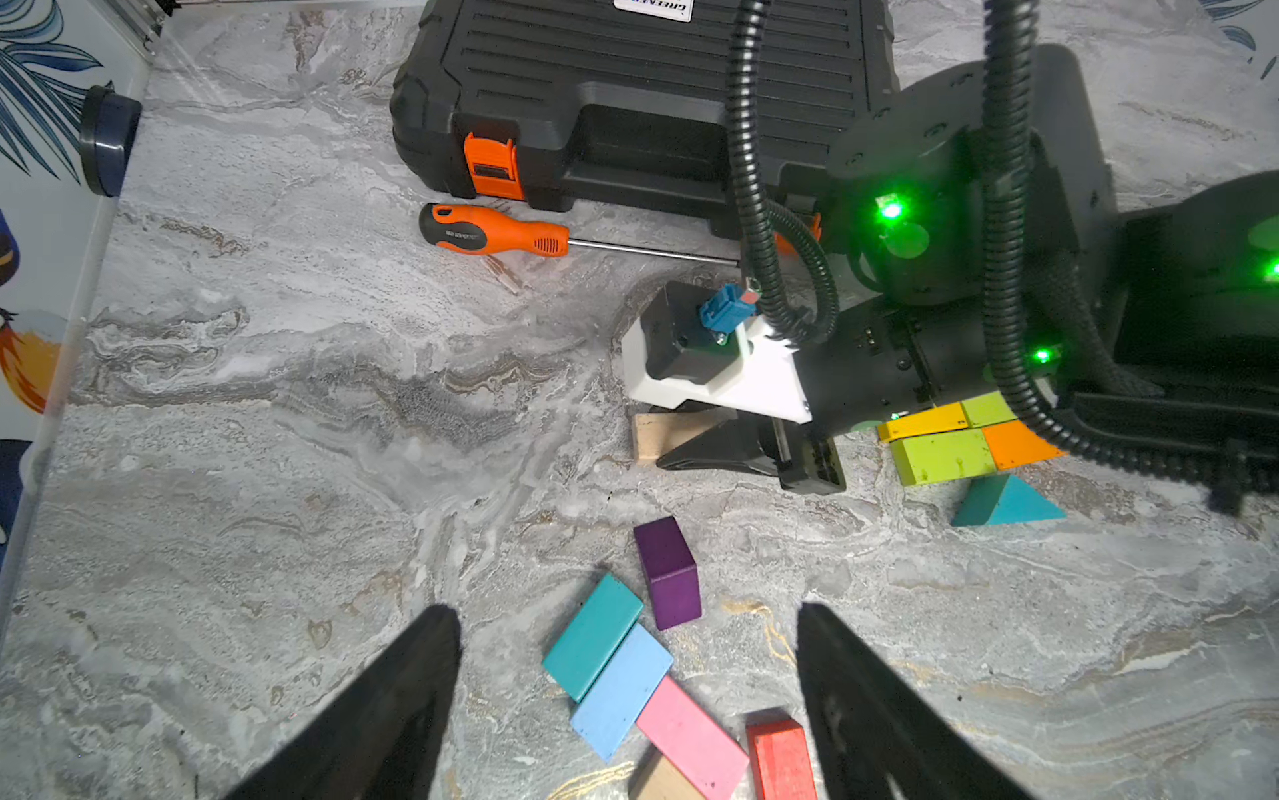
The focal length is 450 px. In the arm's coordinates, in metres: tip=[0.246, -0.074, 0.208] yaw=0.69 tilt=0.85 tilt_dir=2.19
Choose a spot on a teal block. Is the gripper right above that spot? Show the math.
Teal block: at (594, 635)
Going straight down, the gripper lands at: (607, 591)
Error right in the picture: about -0.008 m
Error up in the picture: about -0.022 m
Picture right, in the arm's axes = (cos(yaw), sin(yaw)) = (cos(0.69), sin(0.69)) = (0.771, 0.637)
Picture up, in the arm's axes = (-sin(yaw), cos(yaw)) = (-0.637, 0.771)
Move = error right * picture right + error up * picture up = -0.008 * (0.771, 0.637) + (-0.022) * (-0.637, 0.771) = (0.008, -0.022) m
Goal = tip + move = (0.246, -0.074) + (0.008, -0.022) = (0.254, -0.096) m
Length of the move = sqrt(0.008^2 + (-0.022)^2) = 0.023 m
Lined up (within 0.02 m)? 0.023 >= 0.02, so no
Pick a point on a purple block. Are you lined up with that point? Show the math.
Purple block: at (667, 571)
Going straight down, the gripper lands at: (607, 591)
Error right in the picture: about 0.035 m
Error up in the picture: about 0.009 m
Picture right, in the arm's axes = (cos(yaw), sin(yaw)) = (cos(0.69), sin(0.69)) = (0.771, 0.637)
Picture up, in the arm's axes = (-sin(yaw), cos(yaw)) = (-0.637, 0.771)
Move = error right * picture right + error up * picture up = 0.035 * (0.771, 0.637) + 0.009 * (-0.637, 0.771) = (0.021, 0.029) m
Goal = tip + move = (0.246, -0.074) + (0.021, 0.029) = (0.267, -0.045) m
Length of the move = sqrt(0.021^2 + 0.029^2) = 0.036 m
Lined up (within 0.02 m)? 0.036 >= 0.02, so no
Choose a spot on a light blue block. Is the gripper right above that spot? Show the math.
Light blue block: at (621, 688)
Going straight down, the gripper lands at: (607, 591)
Error right in the picture: about 0.008 m
Error up in the picture: about -0.048 m
Picture right, in the arm's axes = (cos(yaw), sin(yaw)) = (cos(0.69), sin(0.69)) = (0.771, 0.637)
Picture up, in the arm's axes = (-sin(yaw), cos(yaw)) = (-0.637, 0.771)
Move = error right * picture right + error up * picture up = 0.008 * (0.771, 0.637) + (-0.048) * (-0.637, 0.771) = (0.037, -0.032) m
Goal = tip + move = (0.246, -0.074) + (0.037, -0.032) = (0.283, -0.106) m
Length of the move = sqrt(0.037^2 + (-0.032)^2) = 0.049 m
Lined up (within 0.02 m)? 0.049 >= 0.02, so no
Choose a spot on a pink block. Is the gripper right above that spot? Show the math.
Pink block: at (691, 738)
Going straight down, the gripper lands at: (607, 591)
Error right in the picture: about 0.047 m
Error up in the picture: about -0.071 m
Picture right, in the arm's axes = (cos(yaw), sin(yaw)) = (cos(0.69), sin(0.69)) = (0.771, 0.637)
Picture up, in the arm's axes = (-sin(yaw), cos(yaw)) = (-0.637, 0.771)
Move = error right * picture right + error up * picture up = 0.047 * (0.771, 0.637) + (-0.071) * (-0.637, 0.771) = (0.081, -0.025) m
Goal = tip + move = (0.246, -0.074) + (0.081, -0.025) = (0.327, -0.099) m
Length of the move = sqrt(0.081^2 + (-0.025)^2) = 0.085 m
Lined up (within 0.02 m)? 0.085 >= 0.02, so no
